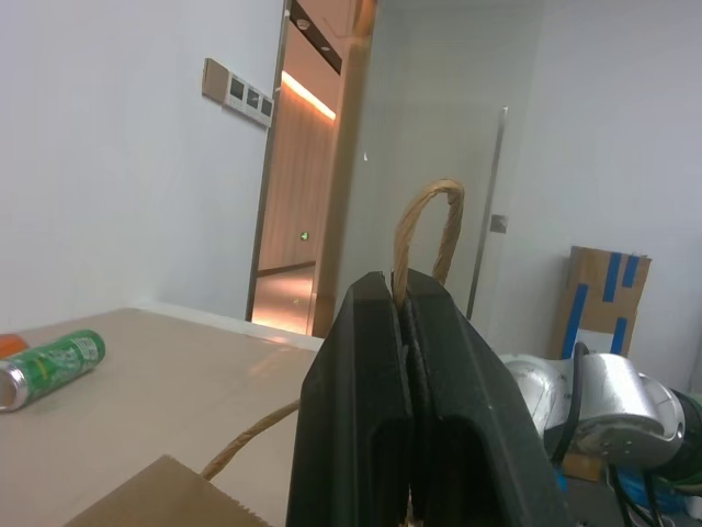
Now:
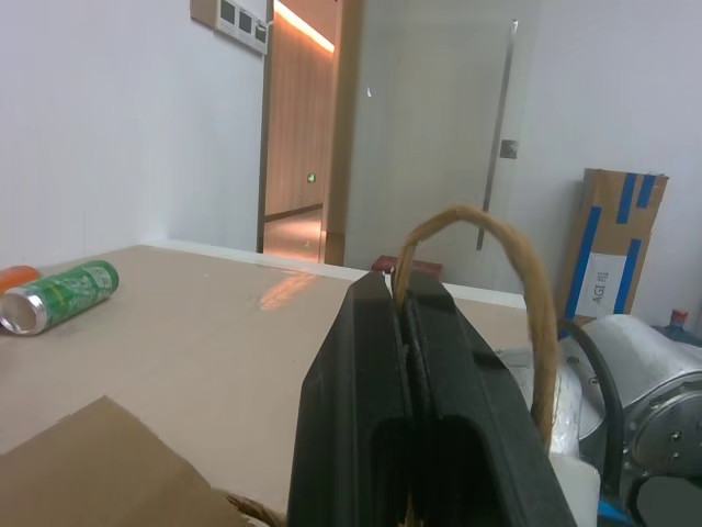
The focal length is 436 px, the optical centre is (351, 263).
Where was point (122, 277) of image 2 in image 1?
[108, 346]
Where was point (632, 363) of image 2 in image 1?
moved
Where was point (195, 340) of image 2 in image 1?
[177, 423]
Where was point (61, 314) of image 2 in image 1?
[43, 389]
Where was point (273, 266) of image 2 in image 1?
[262, 337]
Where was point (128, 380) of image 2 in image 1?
[104, 469]
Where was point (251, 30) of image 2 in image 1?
[258, 105]
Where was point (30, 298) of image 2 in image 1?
[12, 372]
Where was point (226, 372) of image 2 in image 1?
[206, 463]
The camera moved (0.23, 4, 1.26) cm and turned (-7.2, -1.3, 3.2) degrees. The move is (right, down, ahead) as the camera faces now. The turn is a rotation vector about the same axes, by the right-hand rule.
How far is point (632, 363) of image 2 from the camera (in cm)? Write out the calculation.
In image 1: it moved, so can't triangulate
Estimated depth ≈ 21.9 cm
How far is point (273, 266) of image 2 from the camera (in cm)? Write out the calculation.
In image 1: (262, 337)
Lens distortion: small
Corrected for the turn = (262, 337) rotated by (7.2, 1.3, -3.2) degrees = (276, 286)
Disparity in y = 286 - 266 = 20 px
Pixels from centre = 286 - 263 = 23 px
Depth = (focal length · move down - pixels from centre · move ahead) / disparity = (436 · 4 - 23 · 1.26) / 20 = (1744 - 28.98) / 20 = 1715.02 / 20 = 85.8 cm
